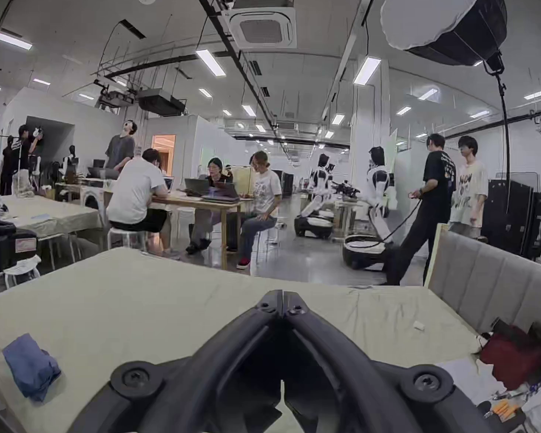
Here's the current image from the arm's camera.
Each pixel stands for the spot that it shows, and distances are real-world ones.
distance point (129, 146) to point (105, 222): 1.50 meters.
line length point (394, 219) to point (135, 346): 3.56 meters.
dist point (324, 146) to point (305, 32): 4.41 meters.
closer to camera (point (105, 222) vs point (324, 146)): Point (105, 222).
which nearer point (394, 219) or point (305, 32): Point (394, 219).
